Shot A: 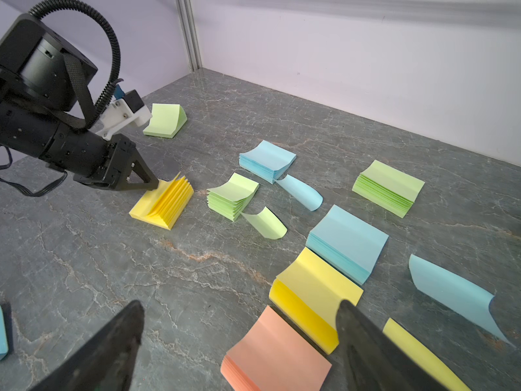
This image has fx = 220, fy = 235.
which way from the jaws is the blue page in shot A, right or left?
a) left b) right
b)

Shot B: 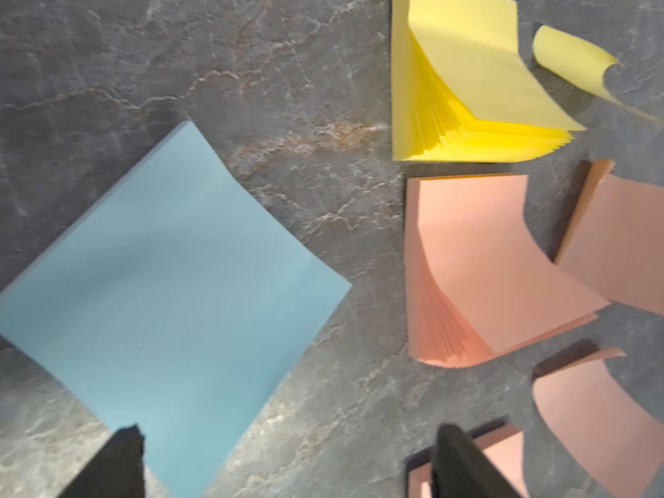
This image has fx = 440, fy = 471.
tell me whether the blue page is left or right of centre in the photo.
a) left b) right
a)

